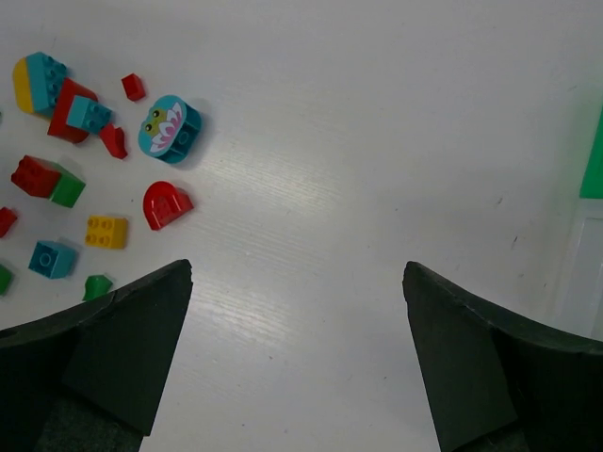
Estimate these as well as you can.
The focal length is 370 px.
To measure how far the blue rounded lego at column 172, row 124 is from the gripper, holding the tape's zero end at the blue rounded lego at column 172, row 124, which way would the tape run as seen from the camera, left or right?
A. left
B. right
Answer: B. right
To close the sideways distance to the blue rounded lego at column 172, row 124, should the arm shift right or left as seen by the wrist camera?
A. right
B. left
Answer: B. left
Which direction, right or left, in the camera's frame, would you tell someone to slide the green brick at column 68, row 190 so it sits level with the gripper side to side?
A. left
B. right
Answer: B. right
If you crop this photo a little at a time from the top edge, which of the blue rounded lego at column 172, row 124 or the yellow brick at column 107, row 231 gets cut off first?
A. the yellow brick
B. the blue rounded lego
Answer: B. the blue rounded lego
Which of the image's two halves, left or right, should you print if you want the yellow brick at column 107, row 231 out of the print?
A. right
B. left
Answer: A. right
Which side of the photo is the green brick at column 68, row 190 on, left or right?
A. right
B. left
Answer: B. left
